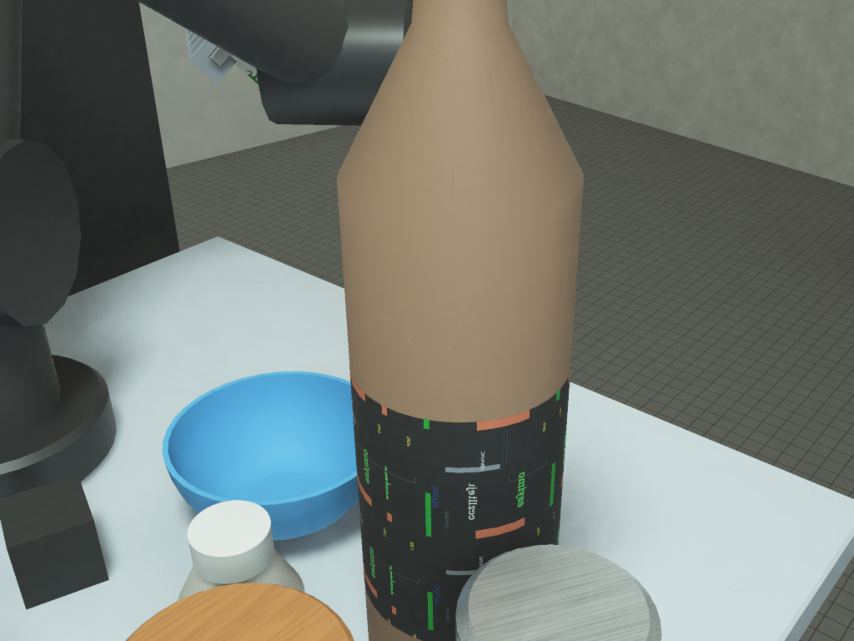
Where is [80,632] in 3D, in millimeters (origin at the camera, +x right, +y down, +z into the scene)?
(-169, 151, 450)

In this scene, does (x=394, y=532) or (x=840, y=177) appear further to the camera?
(x=840, y=177)

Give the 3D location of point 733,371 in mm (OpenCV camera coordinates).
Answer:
(724, 121, 2183)

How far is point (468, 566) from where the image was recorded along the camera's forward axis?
1.200 feet

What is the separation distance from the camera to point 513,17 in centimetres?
423.5

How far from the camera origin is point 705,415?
203.3cm

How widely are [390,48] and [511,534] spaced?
41.1 centimetres

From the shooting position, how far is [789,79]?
3.250m

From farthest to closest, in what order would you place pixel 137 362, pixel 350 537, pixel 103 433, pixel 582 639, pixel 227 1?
pixel 137 362 > pixel 227 1 > pixel 103 433 > pixel 350 537 > pixel 582 639

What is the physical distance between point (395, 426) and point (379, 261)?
67 mm

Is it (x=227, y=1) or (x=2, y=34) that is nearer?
(x=2, y=34)

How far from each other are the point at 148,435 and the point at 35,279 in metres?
0.137

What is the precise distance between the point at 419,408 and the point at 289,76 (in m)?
0.408

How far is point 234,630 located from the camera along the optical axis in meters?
0.270

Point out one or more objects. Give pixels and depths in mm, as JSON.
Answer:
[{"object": "bowl", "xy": [269, 449], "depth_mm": 556}]

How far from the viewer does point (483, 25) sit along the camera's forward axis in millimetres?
292

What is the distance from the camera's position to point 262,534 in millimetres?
334

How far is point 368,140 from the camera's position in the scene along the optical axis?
1.018 feet
